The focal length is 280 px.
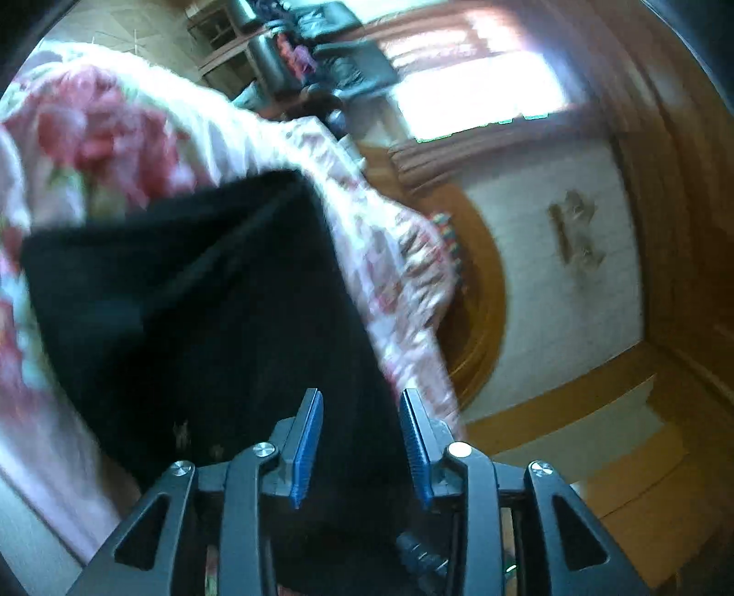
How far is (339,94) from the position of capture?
53.23 inches

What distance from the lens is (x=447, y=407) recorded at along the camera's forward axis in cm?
86.0

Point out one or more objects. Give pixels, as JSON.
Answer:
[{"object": "black pants", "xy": [193, 292]}, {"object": "floral quilt", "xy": [104, 137]}]

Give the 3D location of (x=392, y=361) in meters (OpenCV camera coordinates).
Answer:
(0.060, 0.076, 0.524)

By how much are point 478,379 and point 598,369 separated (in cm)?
133.4

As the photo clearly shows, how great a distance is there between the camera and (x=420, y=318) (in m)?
0.804

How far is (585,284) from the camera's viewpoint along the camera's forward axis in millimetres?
1777

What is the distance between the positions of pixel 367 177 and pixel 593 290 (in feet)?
6.736

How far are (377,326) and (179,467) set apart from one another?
1.336ft

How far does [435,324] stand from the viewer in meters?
1.555

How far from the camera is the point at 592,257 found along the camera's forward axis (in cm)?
151.2

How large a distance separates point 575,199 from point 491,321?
1135 millimetres

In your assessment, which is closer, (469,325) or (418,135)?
(418,135)

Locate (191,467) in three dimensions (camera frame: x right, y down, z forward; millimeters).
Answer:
(-50, 43, 63)

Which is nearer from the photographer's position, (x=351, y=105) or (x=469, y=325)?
(x=351, y=105)

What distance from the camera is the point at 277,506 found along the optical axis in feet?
0.203

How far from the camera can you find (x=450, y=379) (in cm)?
217.2

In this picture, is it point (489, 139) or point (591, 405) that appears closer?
point (489, 139)
